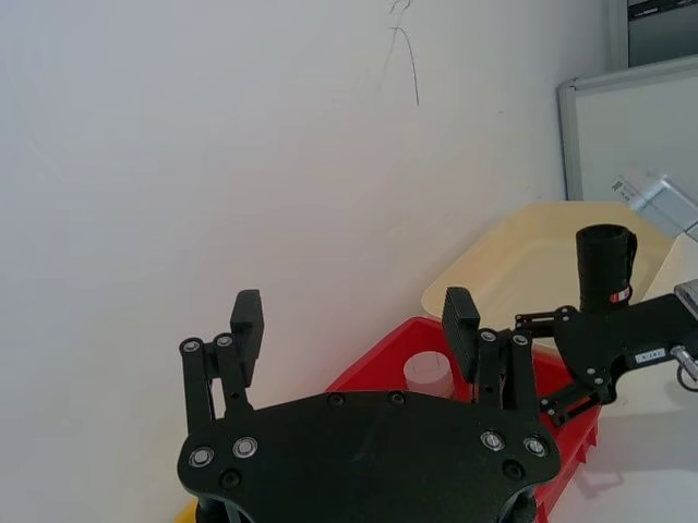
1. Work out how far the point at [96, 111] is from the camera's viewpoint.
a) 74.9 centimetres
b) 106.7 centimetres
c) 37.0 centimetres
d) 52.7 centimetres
c
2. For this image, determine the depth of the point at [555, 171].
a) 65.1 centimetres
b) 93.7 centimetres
b
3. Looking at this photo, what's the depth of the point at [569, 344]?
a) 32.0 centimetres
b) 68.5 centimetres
a
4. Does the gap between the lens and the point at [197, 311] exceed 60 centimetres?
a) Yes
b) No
b
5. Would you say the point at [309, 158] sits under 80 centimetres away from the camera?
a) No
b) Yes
b
